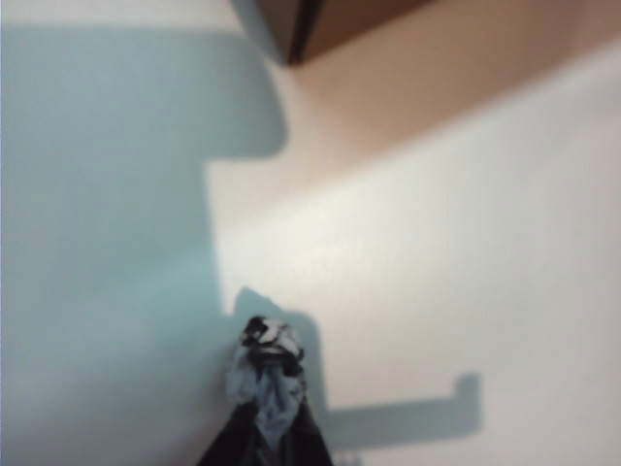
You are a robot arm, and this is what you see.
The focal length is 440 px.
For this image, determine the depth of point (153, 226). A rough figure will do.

109 millimeters

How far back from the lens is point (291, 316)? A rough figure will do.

118 millimeters

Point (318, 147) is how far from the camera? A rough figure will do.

113 millimeters

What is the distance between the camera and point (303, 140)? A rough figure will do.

112 millimeters

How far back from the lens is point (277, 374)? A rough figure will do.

103 millimeters

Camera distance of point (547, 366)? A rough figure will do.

133 millimeters

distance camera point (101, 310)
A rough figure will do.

110 millimeters

